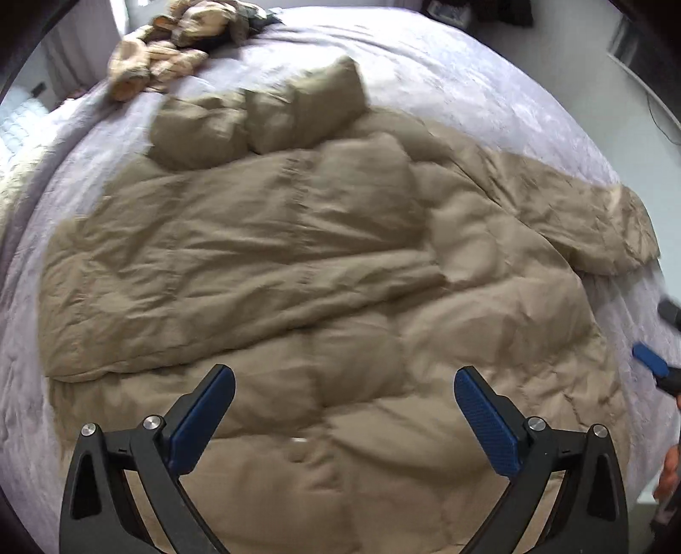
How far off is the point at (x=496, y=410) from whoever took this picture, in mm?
71 mm

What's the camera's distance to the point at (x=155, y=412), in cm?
13.3 cm

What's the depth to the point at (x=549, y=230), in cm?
19.0 cm

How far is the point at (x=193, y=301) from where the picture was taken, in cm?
14.7 cm

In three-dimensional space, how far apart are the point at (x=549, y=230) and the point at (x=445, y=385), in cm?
18.4 cm

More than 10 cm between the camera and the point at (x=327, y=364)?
yep

